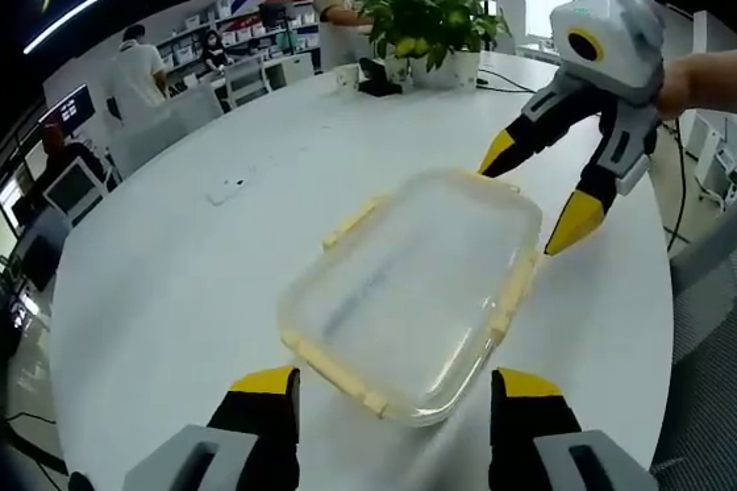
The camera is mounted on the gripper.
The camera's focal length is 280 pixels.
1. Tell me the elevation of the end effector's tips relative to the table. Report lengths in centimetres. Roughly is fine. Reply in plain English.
The tips are 7 centimeters up.
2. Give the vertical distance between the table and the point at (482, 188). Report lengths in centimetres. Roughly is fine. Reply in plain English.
It's 7 centimeters up.
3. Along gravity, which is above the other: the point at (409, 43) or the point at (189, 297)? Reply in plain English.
It's the point at (409, 43).
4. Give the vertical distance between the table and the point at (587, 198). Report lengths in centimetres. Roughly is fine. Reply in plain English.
Its height is 10 centimeters.
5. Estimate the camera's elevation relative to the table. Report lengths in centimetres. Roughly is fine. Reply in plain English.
The camera is at 19 centimeters.
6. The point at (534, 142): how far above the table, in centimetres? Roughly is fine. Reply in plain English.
It's 10 centimeters up.
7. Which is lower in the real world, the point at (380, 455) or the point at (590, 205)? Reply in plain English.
The point at (380, 455) is lower.
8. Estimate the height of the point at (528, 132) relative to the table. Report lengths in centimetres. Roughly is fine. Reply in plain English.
Its height is 11 centimeters.
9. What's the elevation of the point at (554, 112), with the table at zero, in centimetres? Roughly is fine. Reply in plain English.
Its height is 13 centimeters.
